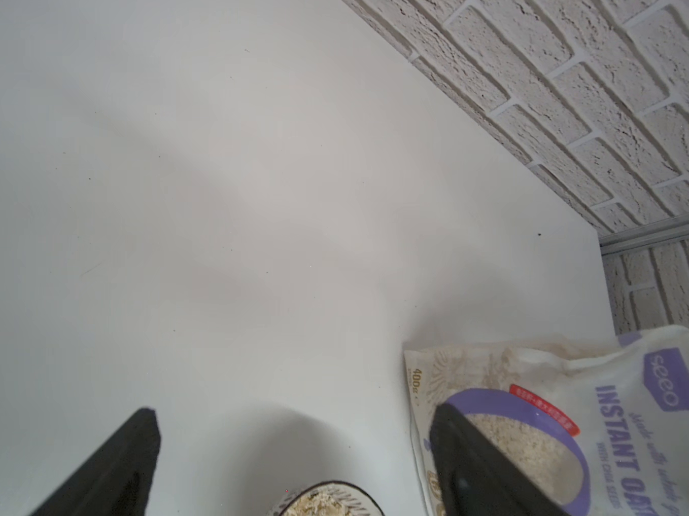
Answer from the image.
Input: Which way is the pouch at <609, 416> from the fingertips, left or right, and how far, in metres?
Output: 0.205 m right
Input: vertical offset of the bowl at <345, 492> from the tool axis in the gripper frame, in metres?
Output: 0.163 m down
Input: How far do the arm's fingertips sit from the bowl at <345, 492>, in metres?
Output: 0.177 m
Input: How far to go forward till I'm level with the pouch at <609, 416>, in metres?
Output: 0.084 m
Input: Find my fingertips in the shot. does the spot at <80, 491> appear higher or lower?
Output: lower
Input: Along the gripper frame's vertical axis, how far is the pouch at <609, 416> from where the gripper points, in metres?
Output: 0.121 m down
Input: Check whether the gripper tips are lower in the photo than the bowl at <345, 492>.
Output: no
